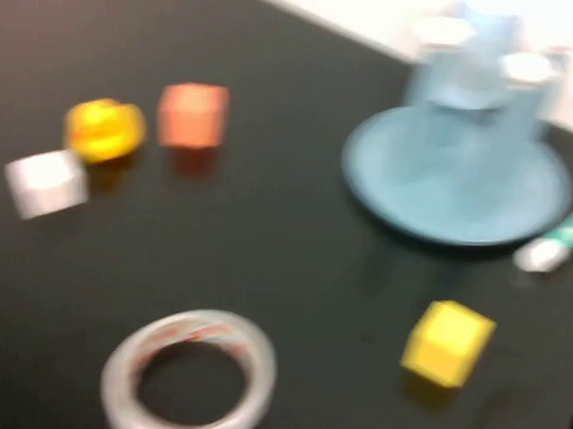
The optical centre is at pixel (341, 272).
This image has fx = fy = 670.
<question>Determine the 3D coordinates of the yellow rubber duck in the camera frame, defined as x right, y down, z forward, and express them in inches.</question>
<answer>(-7.0, -4.3, 19.9)</answer>
